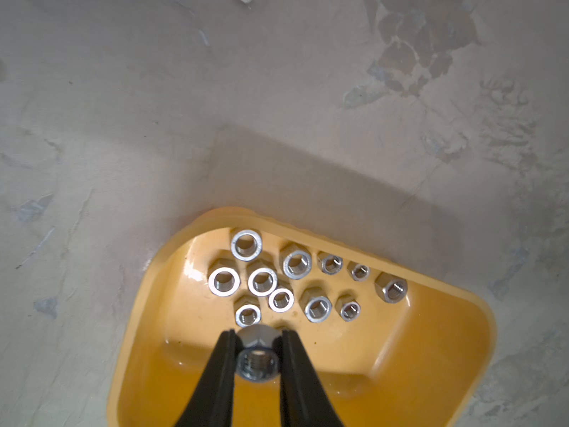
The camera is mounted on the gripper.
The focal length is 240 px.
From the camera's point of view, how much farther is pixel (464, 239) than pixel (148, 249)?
Roughly 0.073 m
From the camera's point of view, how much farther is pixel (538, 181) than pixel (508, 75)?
Roughly 0.038 m
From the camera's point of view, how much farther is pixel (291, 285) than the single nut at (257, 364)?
Roughly 0.118 m
